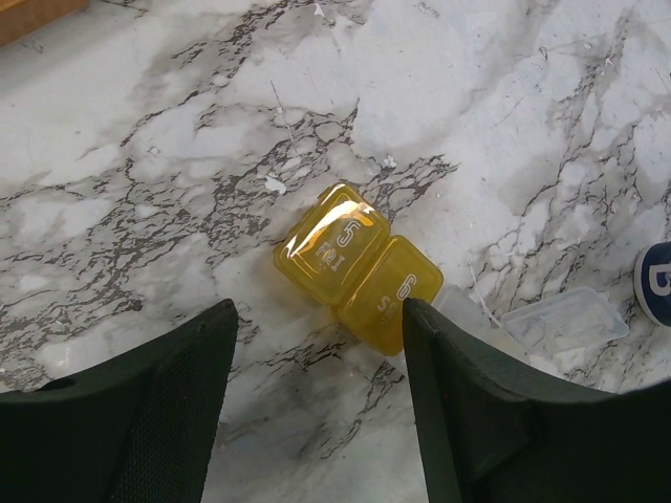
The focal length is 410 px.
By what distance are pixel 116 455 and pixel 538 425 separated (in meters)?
0.065

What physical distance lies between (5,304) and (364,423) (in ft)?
0.435

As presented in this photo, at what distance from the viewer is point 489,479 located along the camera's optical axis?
2.79 inches

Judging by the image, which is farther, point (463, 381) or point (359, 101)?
point (359, 101)

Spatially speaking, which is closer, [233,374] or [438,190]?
[233,374]

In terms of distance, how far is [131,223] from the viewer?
5.68 inches

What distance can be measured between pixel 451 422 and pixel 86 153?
5.65 inches

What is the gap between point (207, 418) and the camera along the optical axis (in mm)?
114

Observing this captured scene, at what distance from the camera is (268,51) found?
17.2 centimetres

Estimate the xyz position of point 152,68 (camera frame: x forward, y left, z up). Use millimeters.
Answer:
(154, 70, 71)

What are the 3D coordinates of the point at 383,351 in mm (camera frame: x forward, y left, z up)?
(150, -16, -34)

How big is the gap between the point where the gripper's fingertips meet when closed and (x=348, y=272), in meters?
0.017

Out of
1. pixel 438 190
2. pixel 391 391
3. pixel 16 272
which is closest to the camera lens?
pixel 16 272

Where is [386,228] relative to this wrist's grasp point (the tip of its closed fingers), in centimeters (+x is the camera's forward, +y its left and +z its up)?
(0.6, -2.5, 2.9)

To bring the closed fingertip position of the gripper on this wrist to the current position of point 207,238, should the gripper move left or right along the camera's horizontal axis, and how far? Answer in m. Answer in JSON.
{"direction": "left", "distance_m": 0.042}

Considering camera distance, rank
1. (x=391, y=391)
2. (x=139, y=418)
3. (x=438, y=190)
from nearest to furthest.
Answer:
(x=139, y=418) → (x=391, y=391) → (x=438, y=190)

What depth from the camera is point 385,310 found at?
0.150 m

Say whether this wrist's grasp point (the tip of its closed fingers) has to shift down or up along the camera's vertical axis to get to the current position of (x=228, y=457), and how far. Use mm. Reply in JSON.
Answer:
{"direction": "down", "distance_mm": 53}

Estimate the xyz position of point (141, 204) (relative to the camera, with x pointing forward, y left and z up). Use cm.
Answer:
(14.6, 7.1, 1.9)

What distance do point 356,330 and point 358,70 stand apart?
4.68 inches

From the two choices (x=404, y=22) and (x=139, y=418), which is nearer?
(x=139, y=418)

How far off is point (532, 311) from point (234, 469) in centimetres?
15.5

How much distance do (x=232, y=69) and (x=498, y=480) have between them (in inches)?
6.48

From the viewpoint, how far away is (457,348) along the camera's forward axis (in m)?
0.095

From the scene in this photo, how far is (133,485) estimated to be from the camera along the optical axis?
0.074 m

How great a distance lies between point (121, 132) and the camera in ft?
0.481

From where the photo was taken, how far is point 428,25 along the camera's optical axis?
0.207 m
